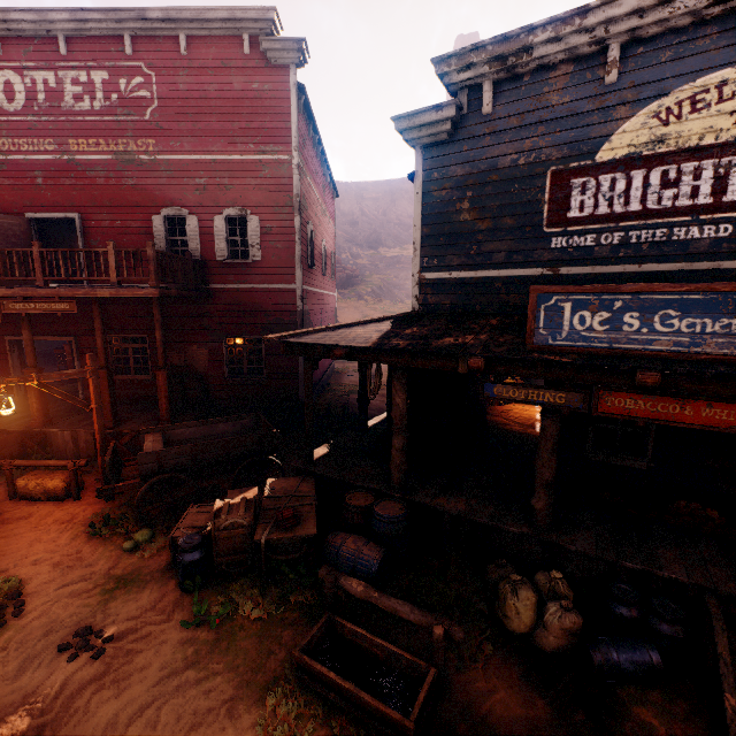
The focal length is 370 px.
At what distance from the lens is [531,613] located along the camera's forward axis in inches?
195

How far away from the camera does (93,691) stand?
14.1ft

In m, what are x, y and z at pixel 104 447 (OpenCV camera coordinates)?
(-5.88, 1.78, 8.20)

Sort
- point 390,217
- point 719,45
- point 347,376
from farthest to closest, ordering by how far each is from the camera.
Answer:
point 390,217, point 347,376, point 719,45

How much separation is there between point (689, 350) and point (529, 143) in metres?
4.49

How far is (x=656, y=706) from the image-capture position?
4148mm

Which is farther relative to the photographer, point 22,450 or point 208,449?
point 22,450

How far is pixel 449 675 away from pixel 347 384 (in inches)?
639

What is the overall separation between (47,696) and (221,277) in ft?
34.9

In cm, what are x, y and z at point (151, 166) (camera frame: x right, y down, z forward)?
(-693, -645, 1177)

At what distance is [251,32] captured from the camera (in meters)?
11.0

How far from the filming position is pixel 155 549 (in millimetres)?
6730

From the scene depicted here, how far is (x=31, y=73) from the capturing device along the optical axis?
11344mm

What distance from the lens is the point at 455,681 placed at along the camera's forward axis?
4.43m

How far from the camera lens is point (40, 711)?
410 cm

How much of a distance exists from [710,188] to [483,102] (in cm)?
391

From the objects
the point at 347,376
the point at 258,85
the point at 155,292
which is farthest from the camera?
the point at 347,376

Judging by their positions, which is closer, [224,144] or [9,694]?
[9,694]

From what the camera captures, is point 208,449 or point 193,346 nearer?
point 208,449

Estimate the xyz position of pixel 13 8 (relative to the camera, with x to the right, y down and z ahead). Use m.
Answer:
(-10.33, -10.46, 10.71)

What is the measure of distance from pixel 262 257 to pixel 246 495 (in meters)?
7.95

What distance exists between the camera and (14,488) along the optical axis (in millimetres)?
8477

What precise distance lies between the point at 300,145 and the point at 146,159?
16.1 feet
